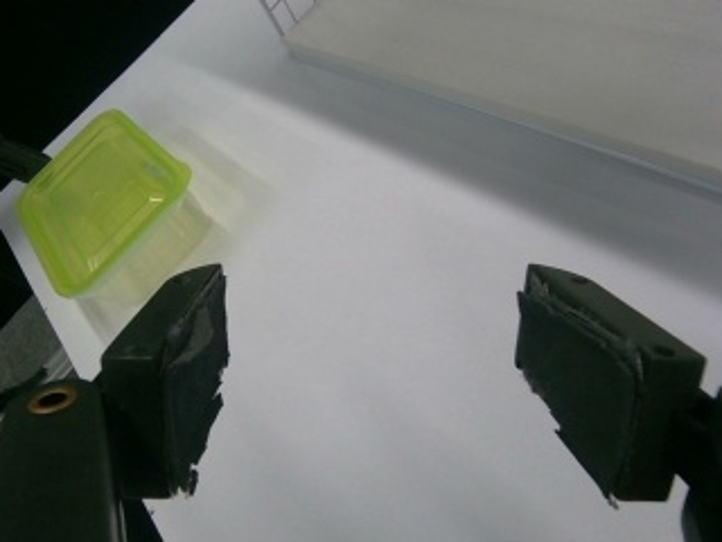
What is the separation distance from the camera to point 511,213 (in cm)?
26.0

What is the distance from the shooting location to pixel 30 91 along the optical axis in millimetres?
948

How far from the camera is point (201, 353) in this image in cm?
8.0

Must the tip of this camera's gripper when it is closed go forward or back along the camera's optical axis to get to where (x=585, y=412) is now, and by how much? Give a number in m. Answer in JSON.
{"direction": "back", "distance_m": 0.030}

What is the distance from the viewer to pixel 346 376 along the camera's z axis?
9.81 inches

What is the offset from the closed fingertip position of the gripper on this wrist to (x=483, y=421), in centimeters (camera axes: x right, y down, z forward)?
(5.1, 5.9, 10.4)

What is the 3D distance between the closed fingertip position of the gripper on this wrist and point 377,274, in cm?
15.9

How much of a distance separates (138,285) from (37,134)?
0.909m

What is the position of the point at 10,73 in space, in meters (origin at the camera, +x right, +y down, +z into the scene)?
(-0.688, -0.387, 0.912)

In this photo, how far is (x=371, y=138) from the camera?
1.052 feet

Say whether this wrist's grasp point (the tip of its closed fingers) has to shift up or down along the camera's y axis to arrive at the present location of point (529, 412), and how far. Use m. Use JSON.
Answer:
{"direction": "down", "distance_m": 0.054}

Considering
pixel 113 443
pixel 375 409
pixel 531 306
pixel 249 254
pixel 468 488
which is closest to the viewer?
pixel 113 443

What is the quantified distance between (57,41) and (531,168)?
1.029 m

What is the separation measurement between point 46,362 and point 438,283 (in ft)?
4.821

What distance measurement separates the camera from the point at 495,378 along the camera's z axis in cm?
22.4

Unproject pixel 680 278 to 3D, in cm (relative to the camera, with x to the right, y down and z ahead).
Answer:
(13.6, 0.3, 21.7)

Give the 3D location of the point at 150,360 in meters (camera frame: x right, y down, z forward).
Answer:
(-0.029, 0.012, 0.066)

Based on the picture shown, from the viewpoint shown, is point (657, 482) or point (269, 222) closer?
point (657, 482)

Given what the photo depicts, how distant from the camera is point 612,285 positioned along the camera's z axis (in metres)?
0.226

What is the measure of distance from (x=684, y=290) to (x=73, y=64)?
3.690ft

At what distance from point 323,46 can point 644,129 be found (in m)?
0.229

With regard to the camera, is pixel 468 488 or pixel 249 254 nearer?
pixel 468 488

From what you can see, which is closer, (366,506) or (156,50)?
(366,506)

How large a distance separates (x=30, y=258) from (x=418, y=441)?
36.2cm

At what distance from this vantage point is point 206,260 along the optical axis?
32.3 centimetres

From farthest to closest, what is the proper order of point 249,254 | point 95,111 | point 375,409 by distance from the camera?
point 95,111, point 249,254, point 375,409

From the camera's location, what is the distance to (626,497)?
0.075 m
